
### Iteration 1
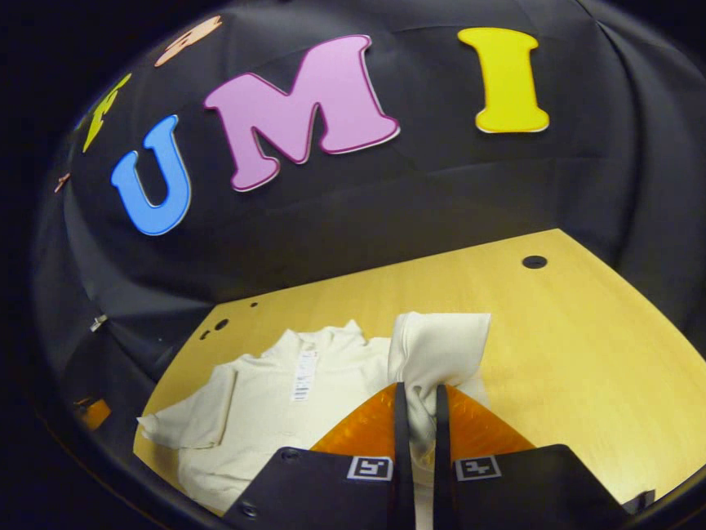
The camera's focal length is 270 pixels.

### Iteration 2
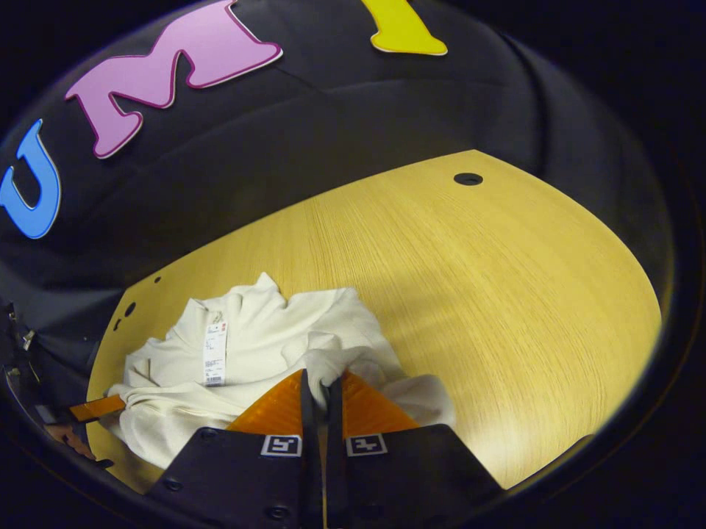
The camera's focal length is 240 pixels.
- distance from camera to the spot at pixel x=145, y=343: 10.4 inches
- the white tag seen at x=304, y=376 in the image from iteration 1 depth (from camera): 15.4 inches
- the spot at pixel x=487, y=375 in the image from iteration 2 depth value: 5.9 inches
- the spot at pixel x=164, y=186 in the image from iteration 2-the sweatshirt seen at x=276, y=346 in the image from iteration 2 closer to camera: the sweatshirt seen at x=276, y=346 in the image from iteration 2
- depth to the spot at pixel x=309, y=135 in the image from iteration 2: 14.0 inches
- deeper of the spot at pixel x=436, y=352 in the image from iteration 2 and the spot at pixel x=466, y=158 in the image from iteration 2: the spot at pixel x=466, y=158 in the image from iteration 2
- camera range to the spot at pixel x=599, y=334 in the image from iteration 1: 8.5 inches
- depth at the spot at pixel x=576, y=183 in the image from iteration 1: 16.8 inches
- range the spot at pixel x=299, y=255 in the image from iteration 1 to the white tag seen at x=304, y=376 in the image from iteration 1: 13.9 inches
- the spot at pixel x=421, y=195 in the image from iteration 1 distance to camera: 20.6 inches
